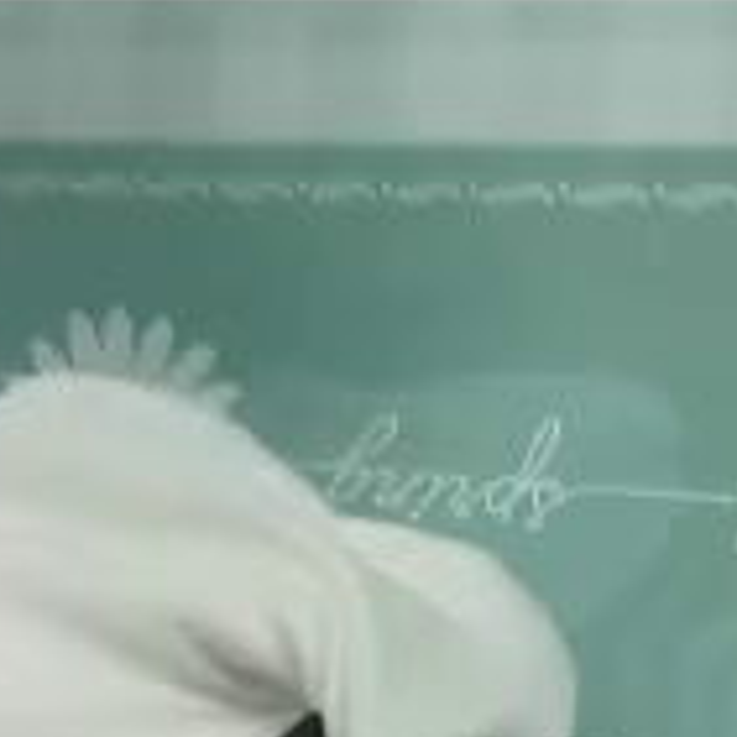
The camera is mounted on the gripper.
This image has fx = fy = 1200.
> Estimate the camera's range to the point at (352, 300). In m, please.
Estimated at 0.494 metres.
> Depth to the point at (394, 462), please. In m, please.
0.490 metres.
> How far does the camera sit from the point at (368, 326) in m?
Maybe 0.493 metres.
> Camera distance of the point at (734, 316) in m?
Its depth is about 0.457 metres.
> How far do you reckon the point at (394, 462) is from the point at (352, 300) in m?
0.068 metres
